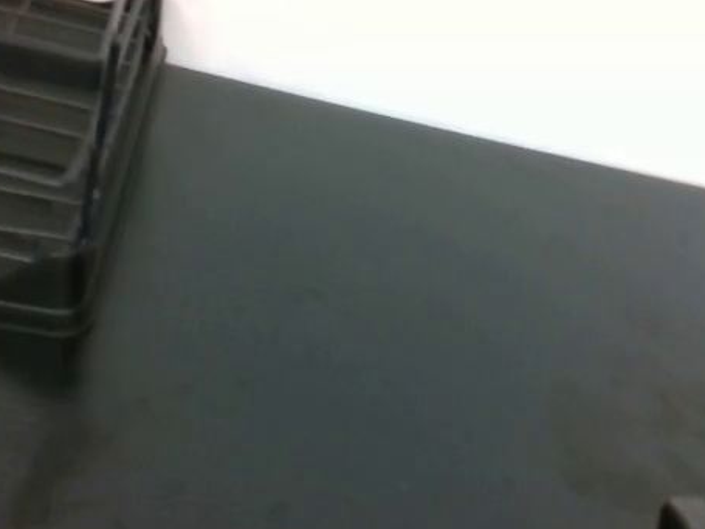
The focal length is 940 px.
Operator: How far does the camera sit from point [598, 200], in centimeters? Answer in JSON.
Robot: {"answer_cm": 65.2}
Operator: Find the depth of point [96, 469]. (in centimeters) Answer in JSON.
Robot: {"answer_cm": 37.5}
Operator: How far into the scene is point [440, 203], counting from the camera, in centimeters? Answer in JSON.
Robot: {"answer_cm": 59.2}
Operator: which one is more distant point [275, 352] or point [451, 269]
Answer in JSON.
Robot: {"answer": "point [451, 269]"}
Operator: How far do you reckon point [583, 424] is from point [440, 203], in centimeters? Answer in JSON.
Robot: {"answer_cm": 17.7}
